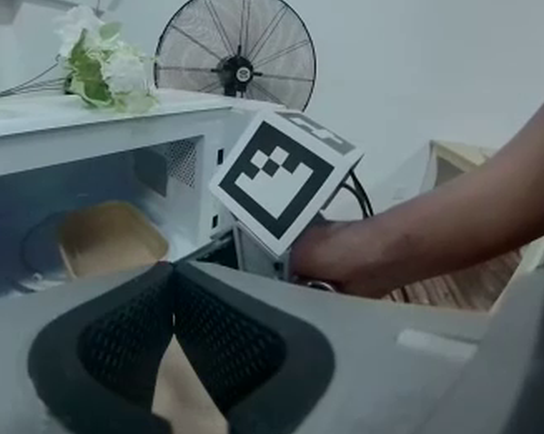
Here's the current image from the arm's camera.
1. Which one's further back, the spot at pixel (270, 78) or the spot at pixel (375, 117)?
The spot at pixel (375, 117)
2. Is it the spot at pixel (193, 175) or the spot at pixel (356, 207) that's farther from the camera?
The spot at pixel (356, 207)
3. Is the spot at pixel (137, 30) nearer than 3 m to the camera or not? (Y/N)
Y
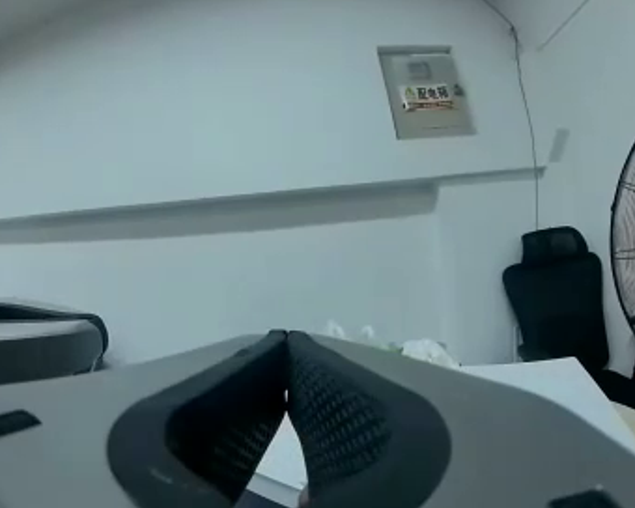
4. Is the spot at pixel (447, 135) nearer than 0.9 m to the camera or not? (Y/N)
N
